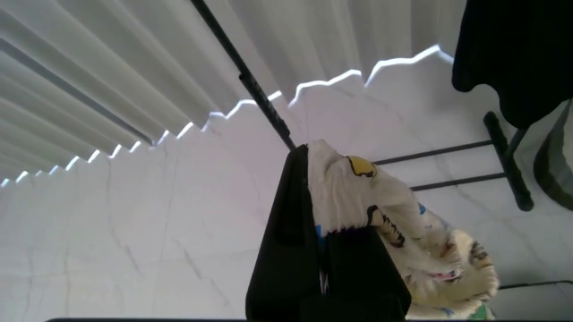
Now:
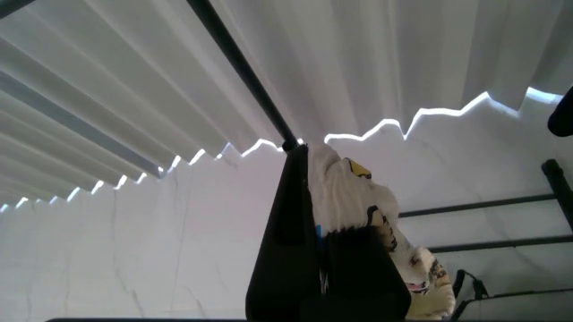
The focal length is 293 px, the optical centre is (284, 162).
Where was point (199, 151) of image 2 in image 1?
[187, 124]
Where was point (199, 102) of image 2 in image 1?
[184, 72]
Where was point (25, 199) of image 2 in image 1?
[25, 174]
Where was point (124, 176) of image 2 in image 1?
[119, 145]
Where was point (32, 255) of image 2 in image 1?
[33, 223]
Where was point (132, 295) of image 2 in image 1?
[127, 250]
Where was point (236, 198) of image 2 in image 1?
[220, 160]
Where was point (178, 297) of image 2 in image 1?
[168, 248]
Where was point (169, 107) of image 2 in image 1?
[157, 76]
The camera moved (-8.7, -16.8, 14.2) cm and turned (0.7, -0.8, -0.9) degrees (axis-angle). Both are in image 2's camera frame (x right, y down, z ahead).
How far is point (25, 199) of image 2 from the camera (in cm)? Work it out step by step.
Same point in image 1: (25, 174)
Lens distortion: small
Corrected for the turn = (25, 174) rotated by (-0.7, 0.8, 0.9) degrees = (32, 173)
Disparity in y = 173 - 199 = -26 px
Pixels from centre = 173 - 162 = 11 px
Depth = (focal length * move down - pixels from centre * move ahead) / disparity = (293 * (-16.8) - 11 * 14.2) / (-26) = (-4922.4 - 156.2) / (-26) = -5078.6 / (-26) = 195.3 cm
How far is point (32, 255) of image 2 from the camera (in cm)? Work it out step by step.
Same point in image 1: (33, 223)
Lens distortion: small
Corrected for the turn = (33, 223) rotated by (-0.7, 0.8, 0.9) degrees = (38, 222)
Disparity in y = 222 - 255 = -33 px
Pixels from centre = 222 - 162 = 60 px
Depth = (focal length * move down - pixels from centre * move ahead) / disparity = (293 * (-16.8) - 60 * 14.2) / (-33) = (-4922.4 - 852) / (-33) = -5774.4 / (-33) = 175.0 cm
